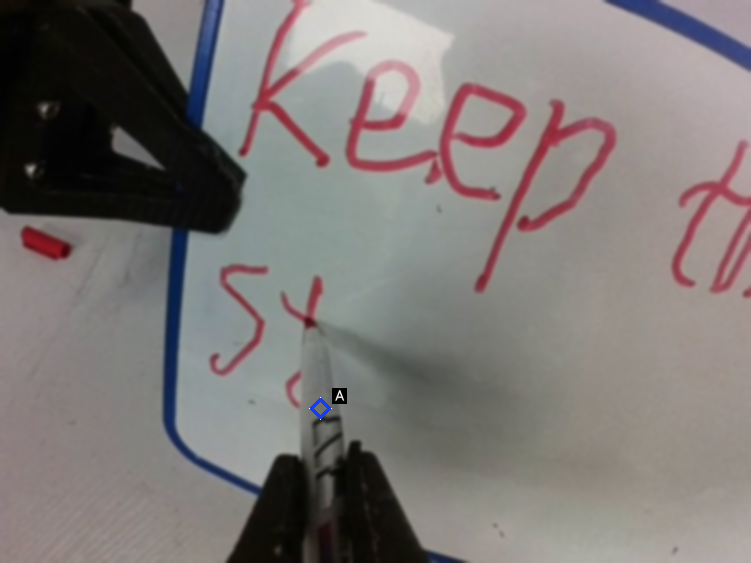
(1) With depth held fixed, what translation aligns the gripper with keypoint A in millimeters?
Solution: Left 3 mm, then up 8 mm.
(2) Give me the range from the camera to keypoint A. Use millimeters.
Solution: Around 103 mm.
